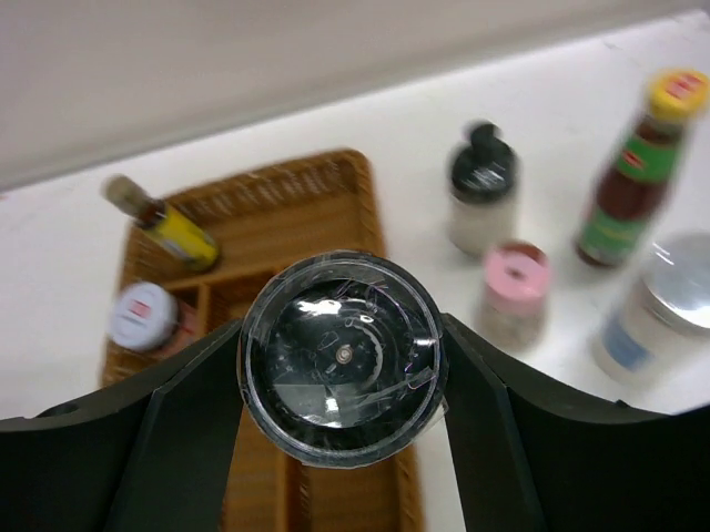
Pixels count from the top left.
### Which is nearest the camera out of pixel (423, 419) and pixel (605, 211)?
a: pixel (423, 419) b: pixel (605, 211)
a

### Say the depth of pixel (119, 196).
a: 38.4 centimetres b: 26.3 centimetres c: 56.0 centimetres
a

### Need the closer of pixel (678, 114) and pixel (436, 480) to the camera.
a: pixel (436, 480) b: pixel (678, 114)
b

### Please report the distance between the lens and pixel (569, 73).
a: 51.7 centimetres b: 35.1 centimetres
a

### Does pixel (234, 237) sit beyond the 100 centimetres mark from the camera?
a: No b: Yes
a

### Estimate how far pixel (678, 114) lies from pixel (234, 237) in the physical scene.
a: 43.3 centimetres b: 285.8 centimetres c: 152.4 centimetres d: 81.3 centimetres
a

